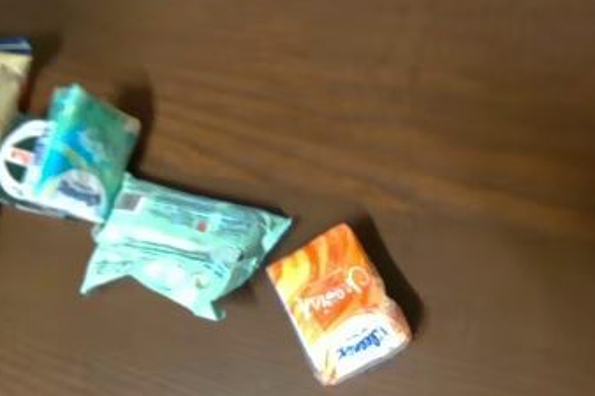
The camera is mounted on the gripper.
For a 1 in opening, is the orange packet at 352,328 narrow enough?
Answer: no
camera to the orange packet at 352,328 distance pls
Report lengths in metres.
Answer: about 0.294 m
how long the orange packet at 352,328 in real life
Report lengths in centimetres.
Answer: about 7.3 cm
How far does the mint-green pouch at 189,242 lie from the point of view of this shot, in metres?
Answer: about 0.331 m
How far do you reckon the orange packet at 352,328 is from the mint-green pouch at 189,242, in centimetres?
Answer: about 10.9 cm
